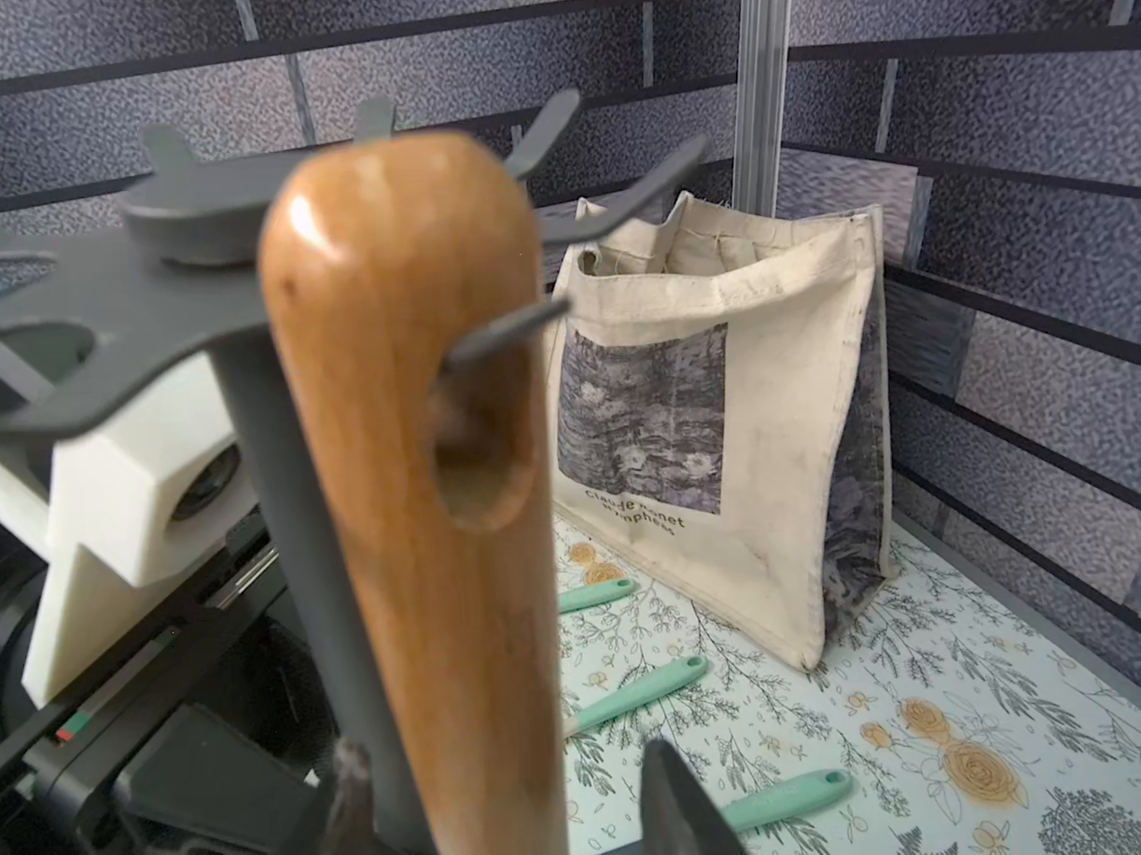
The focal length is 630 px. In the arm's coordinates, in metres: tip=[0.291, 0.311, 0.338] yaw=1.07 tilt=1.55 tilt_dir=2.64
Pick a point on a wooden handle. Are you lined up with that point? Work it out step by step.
Wooden handle: at (397, 256)
Where the gripper would land if it went straight down: (500, 776)
Gap right in the image ~ -0.004 m
Gap up in the image ~ 0.003 m
Image right, in the arm's axes = (cos(yaw), sin(yaw)) = (cos(1.07), sin(1.07)) = (0.480, 0.877)
Image up, in the arm's axes = (-sin(yaw), cos(yaw)) = (-0.877, 0.480)
Move = gap right * image right + gap up * image up = -0.004 * (0.480, 0.877) + 0.003 * (-0.877, 0.480) = (-0.005, -0.002) m
Goal = tip + move = (0.291, 0.311) + (-0.005, -0.002) = (0.286, 0.309) m
Distance to move = sqrt((-0.005)**2 + (-0.002)**2) = 0.005 m
Lined up (within 0.02 m)? 0.005 < 0.02, so yes
